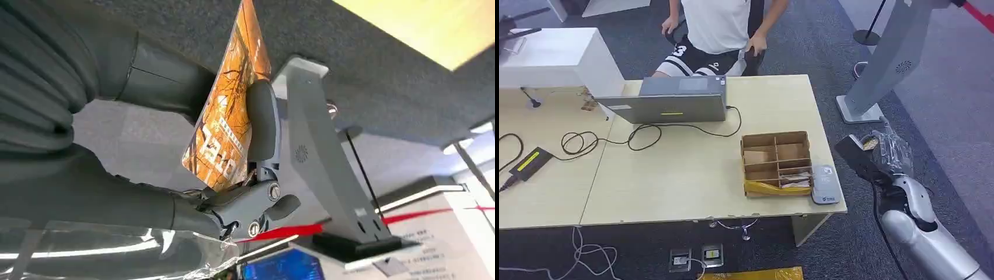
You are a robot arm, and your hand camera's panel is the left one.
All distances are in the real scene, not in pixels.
Prompt: Could you work out the distance between pixel (x=344, y=215) and pixel (x=452, y=261)?
Response: 4.53 m.

Prompt: Could you work out the distance between pixel (x=436, y=257) and pixel (x=101, y=153)?
Response: 5.24 m.

Prompt: Could you work out the distance between pixel (x=284, y=165) and pixel (x=304, y=112)?
Response: 1.50 m.

Prompt: distance from camera to pixel (x=452, y=261)?
Response: 4.06 m.

